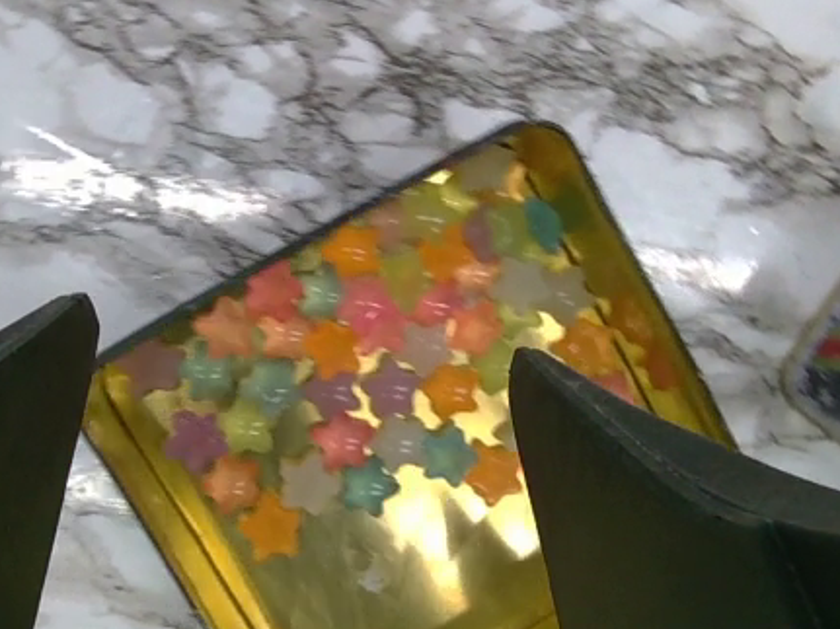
From the wrist camera, does the shallow gold tin tray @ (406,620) show up left or right of the gripper? Tell me briefly. Answer: Right, no doubt.
